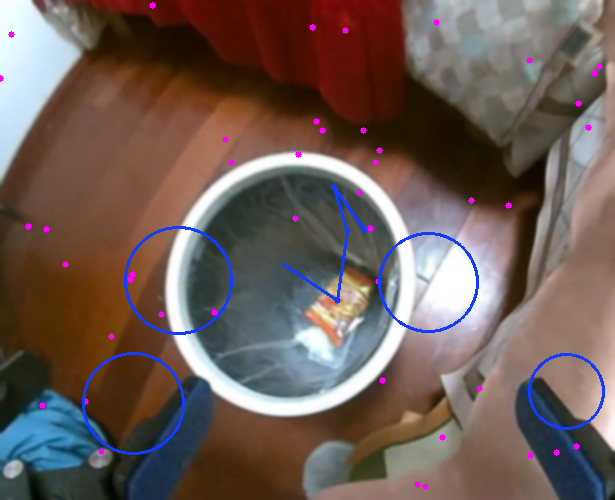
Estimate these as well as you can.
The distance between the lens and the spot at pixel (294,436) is 21.3 inches.
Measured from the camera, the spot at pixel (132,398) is 25.8 inches away.
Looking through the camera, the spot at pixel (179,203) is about 29.2 inches away.
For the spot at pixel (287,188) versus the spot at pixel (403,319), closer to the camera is the spot at pixel (403,319).
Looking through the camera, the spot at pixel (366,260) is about 20.0 inches away.
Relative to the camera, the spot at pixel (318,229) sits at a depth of 18.5 inches.
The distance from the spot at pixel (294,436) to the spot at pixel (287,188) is 15.7 inches.
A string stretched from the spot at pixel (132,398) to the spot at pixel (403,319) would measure 25.0 inches.
